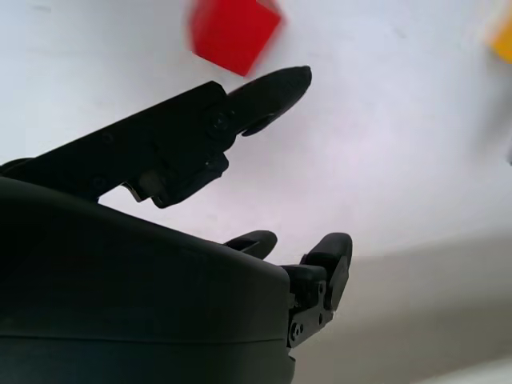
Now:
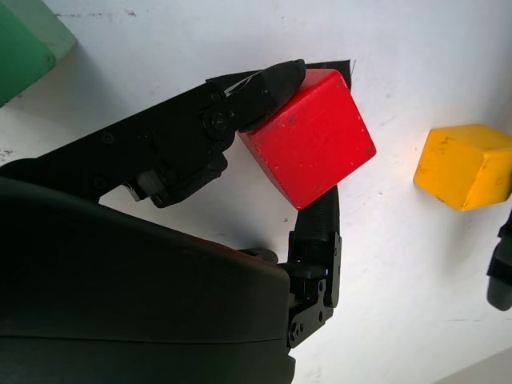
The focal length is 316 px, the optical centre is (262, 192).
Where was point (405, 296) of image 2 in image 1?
[433, 160]
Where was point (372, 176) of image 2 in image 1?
[453, 34]
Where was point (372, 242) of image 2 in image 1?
[429, 100]
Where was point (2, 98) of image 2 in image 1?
out of view
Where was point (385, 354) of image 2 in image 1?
[397, 209]
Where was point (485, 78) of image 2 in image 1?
out of view
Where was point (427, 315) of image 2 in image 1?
[442, 184]
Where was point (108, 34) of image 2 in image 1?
out of view
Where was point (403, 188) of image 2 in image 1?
[473, 53]
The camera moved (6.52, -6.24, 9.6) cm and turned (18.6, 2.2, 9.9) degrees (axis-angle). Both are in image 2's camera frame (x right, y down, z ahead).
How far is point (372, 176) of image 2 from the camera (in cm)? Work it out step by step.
In image 1: (453, 34)
Lens distortion: small
Corrected for the turn = (453, 34) rotated by (-18.6, -2.2, -9.9) degrees = (400, 124)
Parallax in y = 124 - 176 = -52 px
Pixels from centre = 124 - 192 = -68 px
Depth = (focal length * move down - pixels from centre * move ahead) / parallax = (316 * (-6.24) - (-68) * 9.6) / (-52) = (-1971.84 - (-652.8)) / (-52) = -1319.04 / (-52) = 25.4 cm
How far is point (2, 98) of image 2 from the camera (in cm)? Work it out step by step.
In image 1: out of view, so can't triangulate
Depth by eye ~ 9.8 cm
